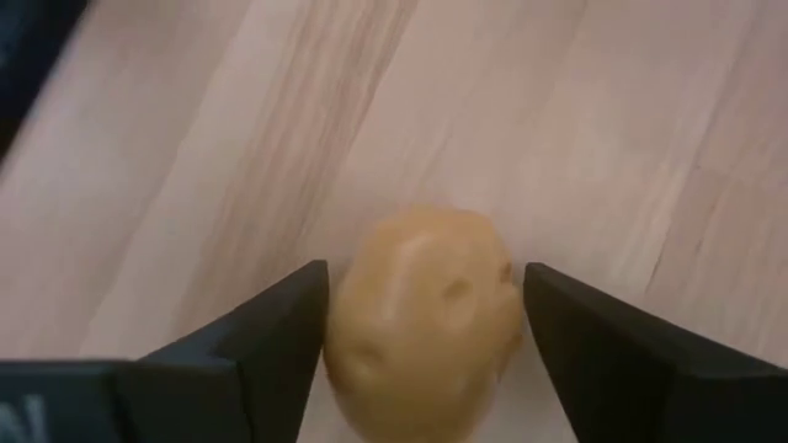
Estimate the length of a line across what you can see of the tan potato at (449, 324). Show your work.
Real span ~ 4.6 cm
Edge pixels: (326, 324), (521, 324)
Span in the image = 521 - 326 = 195 px
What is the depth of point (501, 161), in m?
0.12
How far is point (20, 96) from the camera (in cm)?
11.9
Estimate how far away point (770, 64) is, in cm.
11.7
